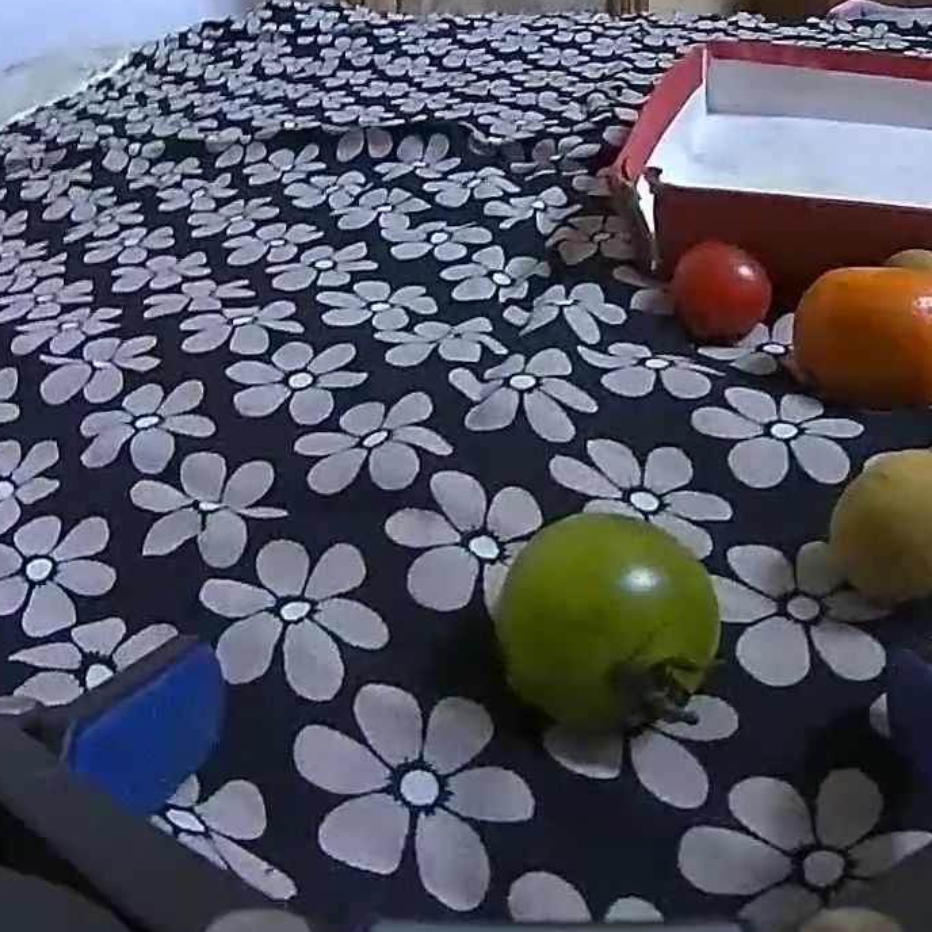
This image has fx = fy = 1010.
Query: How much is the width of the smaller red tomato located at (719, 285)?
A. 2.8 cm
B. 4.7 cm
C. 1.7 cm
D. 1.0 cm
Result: A
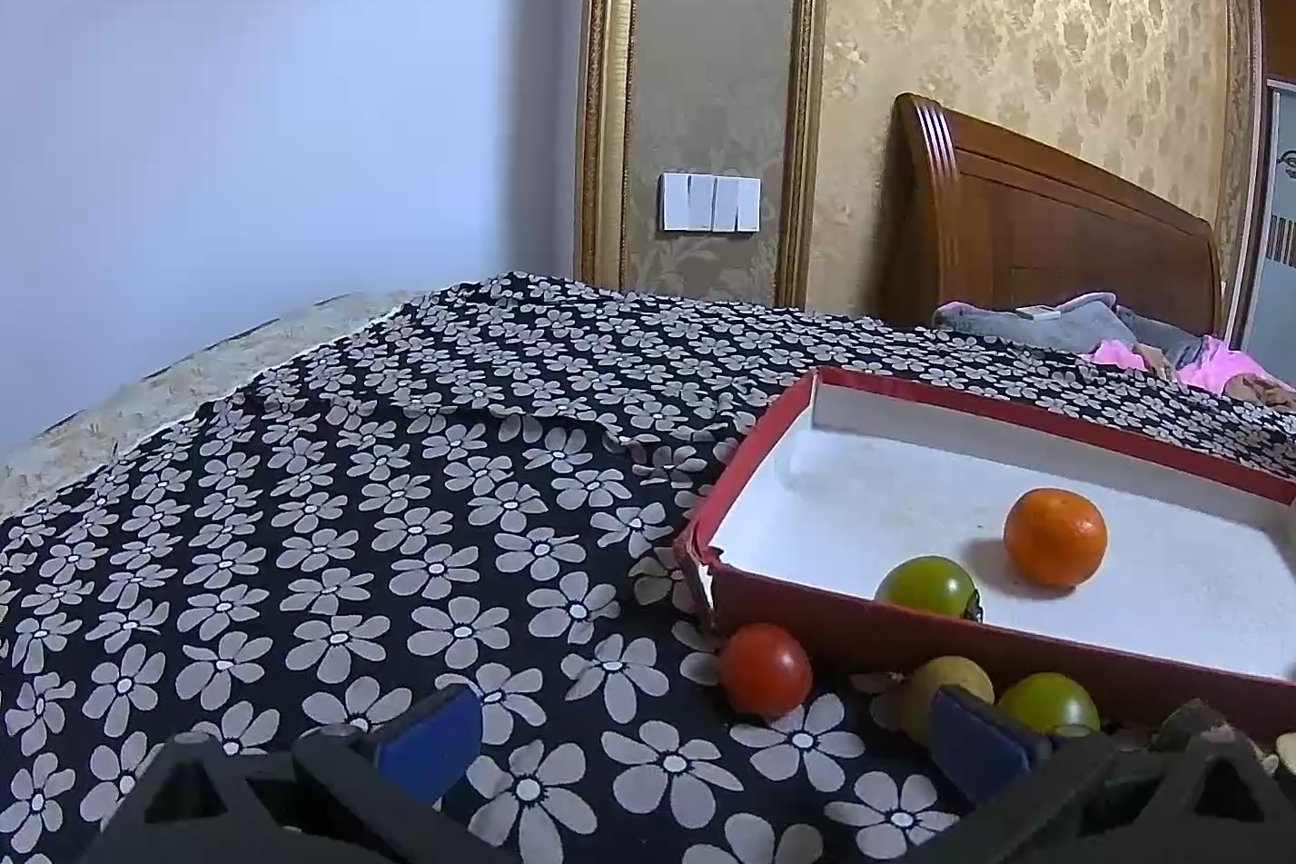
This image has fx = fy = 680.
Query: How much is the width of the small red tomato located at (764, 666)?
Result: 2.5 cm
